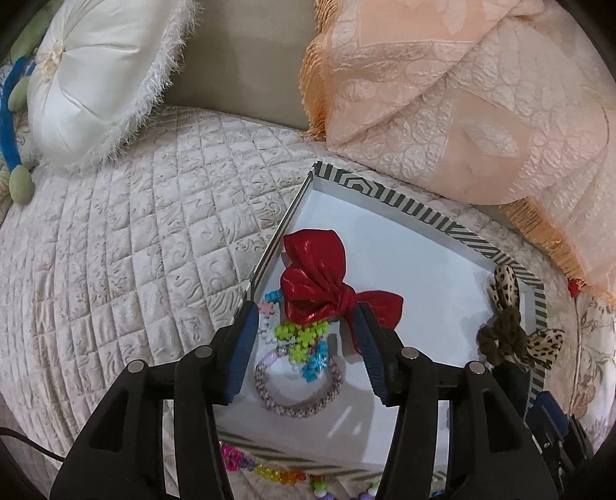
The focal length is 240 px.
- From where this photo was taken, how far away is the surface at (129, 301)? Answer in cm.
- 16.1 cm
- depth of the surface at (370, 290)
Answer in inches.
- 6.9 in
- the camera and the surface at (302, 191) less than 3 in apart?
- Nope
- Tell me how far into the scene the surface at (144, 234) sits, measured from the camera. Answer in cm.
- 19.0 cm
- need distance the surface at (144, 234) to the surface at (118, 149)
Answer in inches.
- 5.5 in
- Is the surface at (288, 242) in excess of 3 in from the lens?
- Yep
